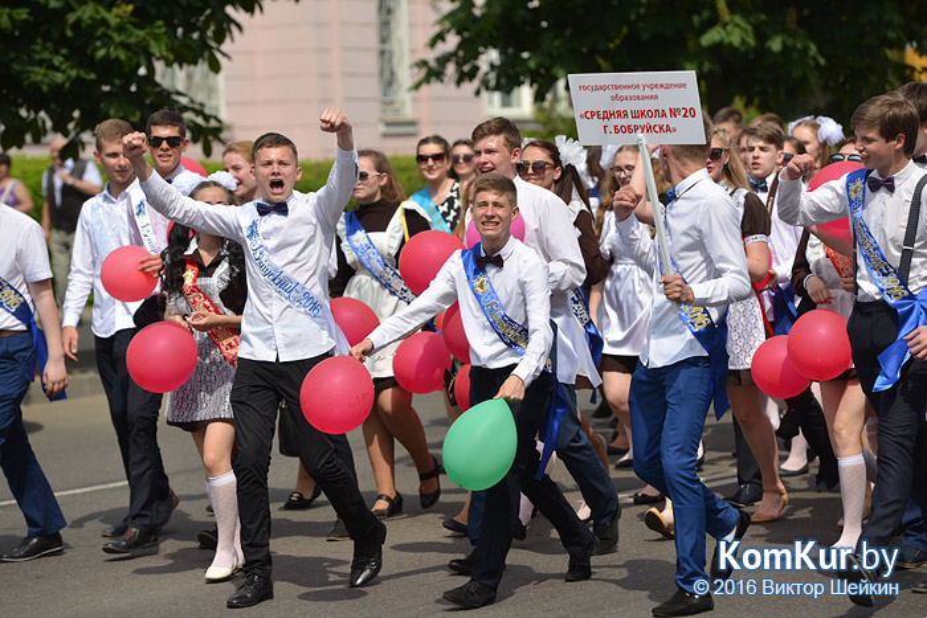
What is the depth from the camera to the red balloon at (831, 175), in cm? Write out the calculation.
Opposite edges: (807, 188), (862, 163)
True span parallel to the image plane ≈ 30.0 cm
Apparent span = √((862 − 807)² + (188 − 163)²) = 60 px
Focal length ≈ 2430 px
Distance from the camera = focal length × true span ÷ apparent span = 2430 × 30.0 ÷ 60 = 1215.0 cm
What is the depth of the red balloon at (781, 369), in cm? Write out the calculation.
Opposite edges: (765, 340), (794, 397)
True span parallel to the image plane ≈ 30.8 cm
Apparent span = √((794 − 765)² + (397 − 340)²) = 64 px
Distance from the camera = focal length × true span ÷ apparent span = 2430 × 30.8 ÷ 64 = 1169.4 cm
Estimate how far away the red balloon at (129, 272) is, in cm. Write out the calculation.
Opposite edges: (100, 279), (157, 279)
True span parallel to the image plane ≈ 28.8 cm
Apparent span = 157 − 100 = 57 px
Distance from the camera = focal length × true span ÷ apparent span = 2430 × 28.8 ÷ 57 = 1227.8 cm
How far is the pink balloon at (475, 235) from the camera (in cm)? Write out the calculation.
Opposite edges: (465, 233), (525, 226)
True span parallel to the image plane ≈ 30.1 cm
Apparent span = √((525 − 465)² + (233 − 226)²) = 60 px
Distance from the camera = focal length × true span ÷ apparent span = 2430 × 30.1 ÷ 60 = 1219.0 cm
